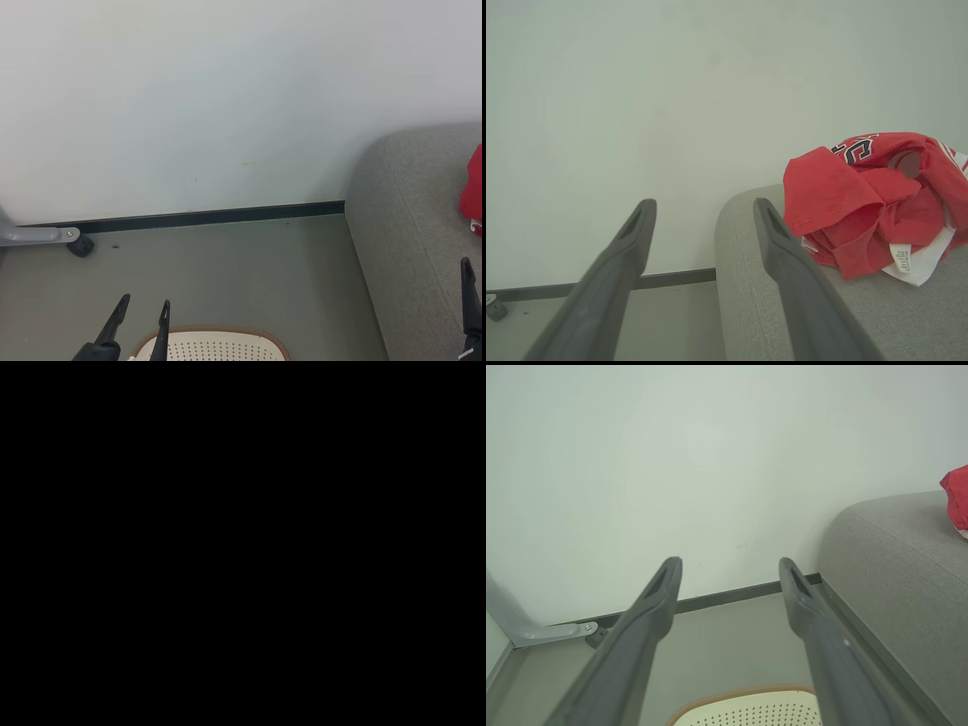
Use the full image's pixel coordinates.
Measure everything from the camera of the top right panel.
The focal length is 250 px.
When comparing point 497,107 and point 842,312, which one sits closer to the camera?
point 842,312

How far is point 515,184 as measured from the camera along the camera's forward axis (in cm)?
58.6

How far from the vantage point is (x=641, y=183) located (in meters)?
0.621

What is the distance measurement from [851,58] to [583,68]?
1.882 feet

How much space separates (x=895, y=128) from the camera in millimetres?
625

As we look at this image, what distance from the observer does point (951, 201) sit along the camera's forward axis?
0.249 m

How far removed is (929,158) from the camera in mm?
266

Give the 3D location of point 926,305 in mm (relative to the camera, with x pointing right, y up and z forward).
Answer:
(202, -126, 240)

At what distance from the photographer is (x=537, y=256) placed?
0.669 meters

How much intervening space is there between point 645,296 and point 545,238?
33.5 cm

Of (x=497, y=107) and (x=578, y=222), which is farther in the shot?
(x=578, y=222)

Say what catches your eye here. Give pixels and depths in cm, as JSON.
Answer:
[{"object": "small white tag", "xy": [901, 252], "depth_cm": 26.0}, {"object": "red clothing", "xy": [835, 200], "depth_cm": 27.7}]

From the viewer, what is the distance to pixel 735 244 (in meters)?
0.418

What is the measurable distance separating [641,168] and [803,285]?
590mm

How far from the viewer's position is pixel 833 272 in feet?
0.967

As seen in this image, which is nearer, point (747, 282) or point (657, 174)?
point (747, 282)

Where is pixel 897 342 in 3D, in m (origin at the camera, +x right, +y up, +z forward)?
(0.157, -0.148, 0.214)

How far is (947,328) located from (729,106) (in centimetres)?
51.0
